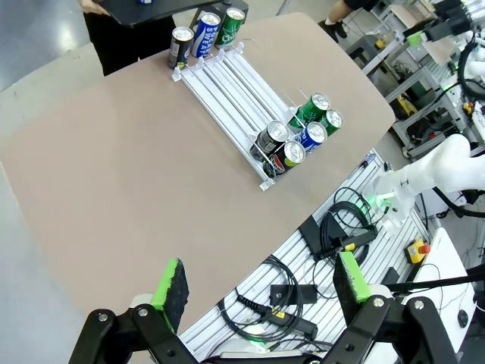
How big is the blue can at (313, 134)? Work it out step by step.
Physical span ≈ 6.4 cm
Edge pixels: (302, 145), (323, 126)
Apparent span = √((323 − 302)² + (145 − 126)²) = 28 px
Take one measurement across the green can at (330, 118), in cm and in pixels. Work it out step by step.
Physical span ≈ 4.6 cm
Edge pixels: (326, 113), (338, 129)
Apparent span = √((338 − 326)² + (129 − 113)²) = 20 px
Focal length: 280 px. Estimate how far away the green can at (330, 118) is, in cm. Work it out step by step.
Distance from the camera = focal length × physical span ÷ apparent span = 280 × 4.6 ÷ 20 = 64.4 cm
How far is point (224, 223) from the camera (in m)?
0.601
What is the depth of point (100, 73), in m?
1.546
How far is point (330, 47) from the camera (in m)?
0.951
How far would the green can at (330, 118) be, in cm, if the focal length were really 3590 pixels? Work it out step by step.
Distance from the camera = focal length × physical span ÷ apparent span = 3590 × 4.6 ÷ 20 = 825.7 cm
